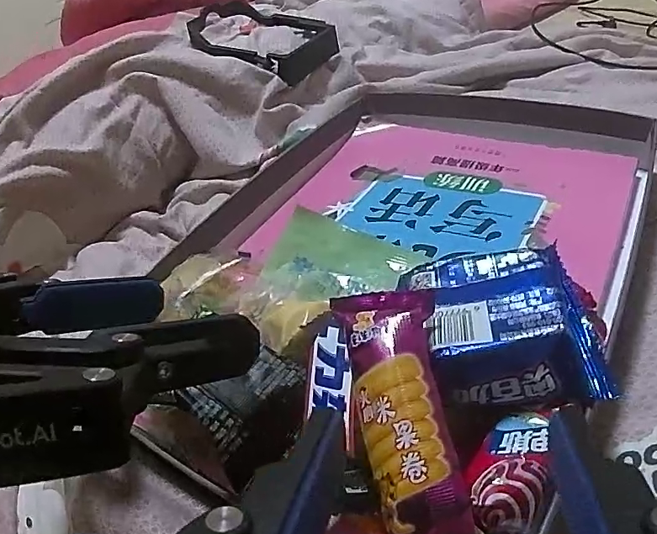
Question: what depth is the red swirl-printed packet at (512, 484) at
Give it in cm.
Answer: 13.3 cm, roughly.

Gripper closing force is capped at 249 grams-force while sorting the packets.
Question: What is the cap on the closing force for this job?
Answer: 249 grams-force

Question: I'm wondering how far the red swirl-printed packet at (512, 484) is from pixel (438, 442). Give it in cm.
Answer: approx 3.0 cm

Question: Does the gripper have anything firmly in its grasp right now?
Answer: No, its jaws look open and don't seem to be gripping anything.

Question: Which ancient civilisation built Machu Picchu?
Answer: The Inca

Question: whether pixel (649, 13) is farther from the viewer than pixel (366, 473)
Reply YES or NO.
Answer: YES

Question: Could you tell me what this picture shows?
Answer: A robot gripper is positioned over a shallow box holding colourful packaged snacks and a pink book, set on rumpled bedding.

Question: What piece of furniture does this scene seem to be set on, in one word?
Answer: Bed

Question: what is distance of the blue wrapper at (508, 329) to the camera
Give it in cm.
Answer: Roughly 15.0 cm.

